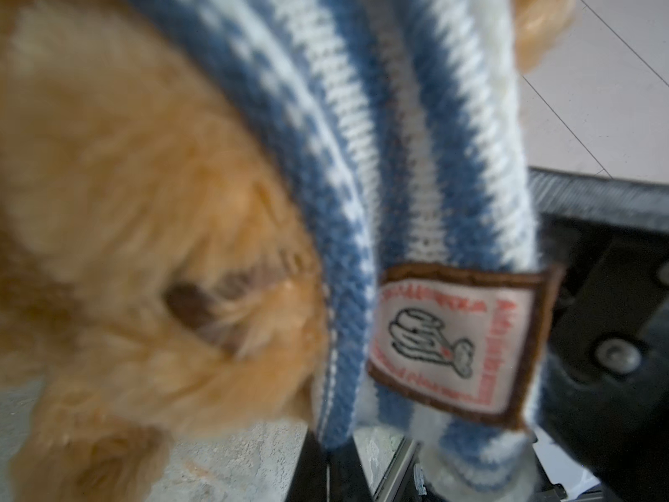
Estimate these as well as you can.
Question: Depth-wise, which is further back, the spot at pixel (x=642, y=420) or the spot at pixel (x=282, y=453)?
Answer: the spot at pixel (x=282, y=453)

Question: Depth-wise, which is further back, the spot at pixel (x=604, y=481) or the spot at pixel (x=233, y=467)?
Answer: the spot at pixel (x=233, y=467)

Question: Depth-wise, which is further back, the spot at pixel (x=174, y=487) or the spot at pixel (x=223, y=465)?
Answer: the spot at pixel (x=223, y=465)

